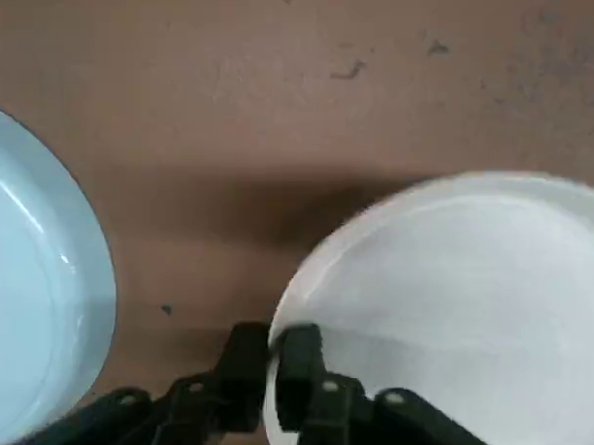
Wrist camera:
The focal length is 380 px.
**Looking at this photo, what's the depth of the white IKEA plate at <452, 311> (cm)? Leave out the unit.**
15.2

**What is the distance between the camera and the surface at <547, 55> (cm)? Leave out the unit.**
14.8

**I want to know how far the blue IKEA plate at <30, 282> is from the camera. Measure in cm. Leave out the unit.**
15.0

**What is the distance between the camera and the surface at <131, 153> (cm)? Leave out the unit.**
16.1

